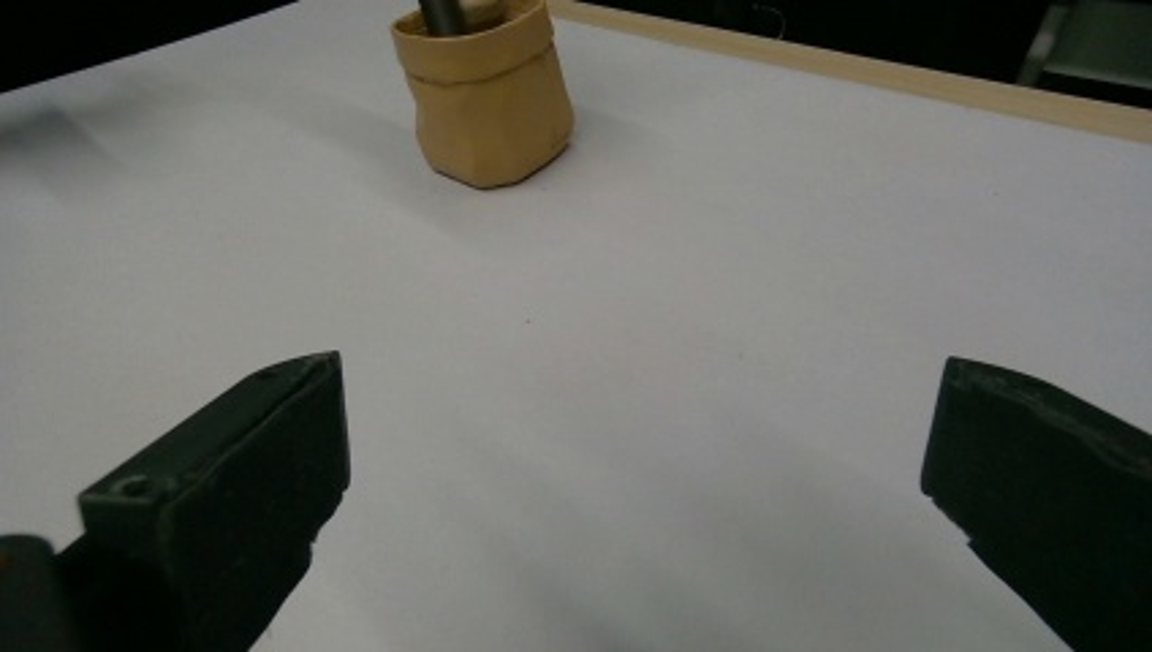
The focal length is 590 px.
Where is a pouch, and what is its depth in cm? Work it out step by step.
Location: (484, 93)
Edge pixels: (416, 104), (561, 70)
Size in pixels = √((561 - 416)² + (104 - 70)²) = 149 px
Physical size ≈ 7.6 cm
Depth = focal length × physical size / size in pixels = 590 × 7.6 / 149 = 30.1 cm
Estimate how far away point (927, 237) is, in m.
0.249
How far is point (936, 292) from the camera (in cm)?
22.6
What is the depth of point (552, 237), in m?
0.275
